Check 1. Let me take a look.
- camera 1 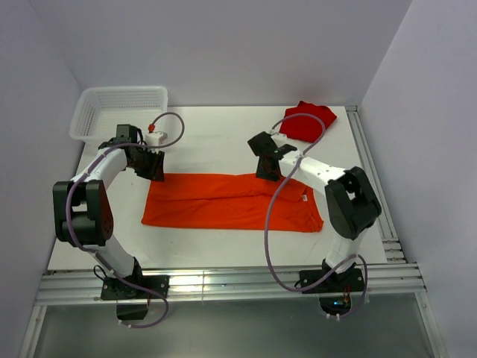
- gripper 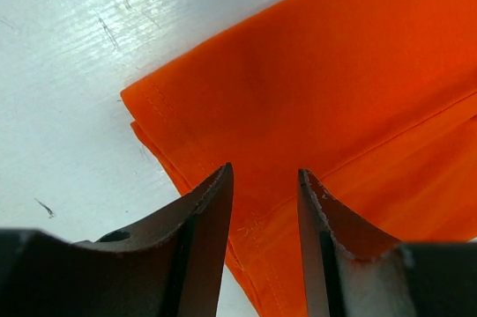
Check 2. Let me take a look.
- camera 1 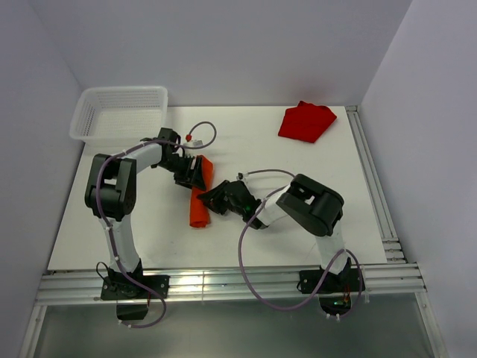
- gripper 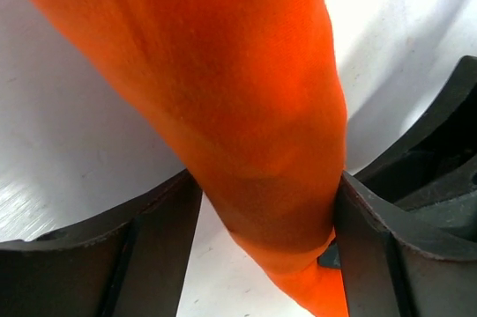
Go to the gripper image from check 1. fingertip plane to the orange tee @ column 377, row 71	3 inches.
